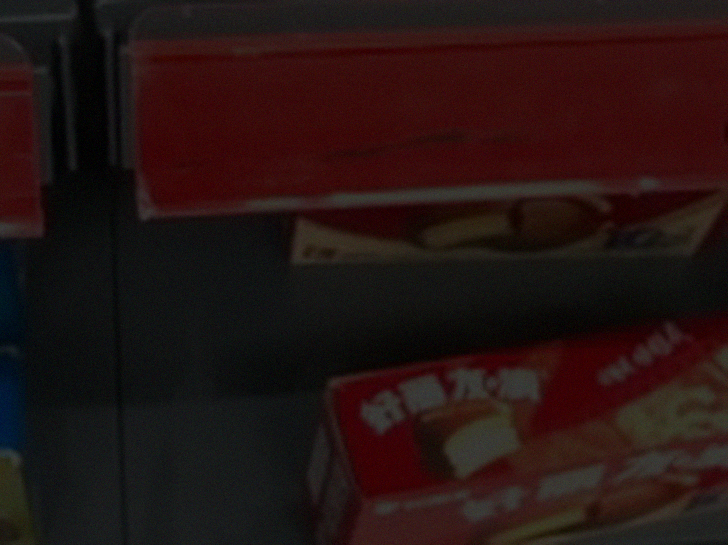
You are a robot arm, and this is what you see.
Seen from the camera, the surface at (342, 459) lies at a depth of 18.3 in.
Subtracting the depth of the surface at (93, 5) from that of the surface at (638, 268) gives 14.8 in.
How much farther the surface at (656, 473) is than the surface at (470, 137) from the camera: 9.8 in.
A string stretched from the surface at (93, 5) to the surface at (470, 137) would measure 3.2 in.
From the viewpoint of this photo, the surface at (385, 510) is 18.0 in away.
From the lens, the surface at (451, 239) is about 23.0 in away.
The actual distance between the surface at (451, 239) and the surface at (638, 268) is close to 3.7 in.
